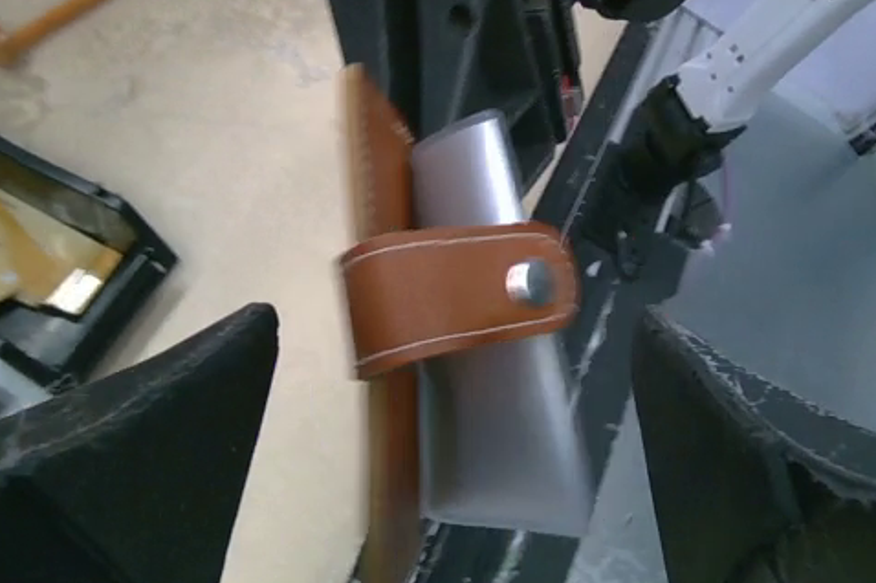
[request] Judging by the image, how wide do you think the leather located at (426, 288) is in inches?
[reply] 0.9 inches
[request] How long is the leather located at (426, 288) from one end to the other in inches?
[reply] 1.7 inches
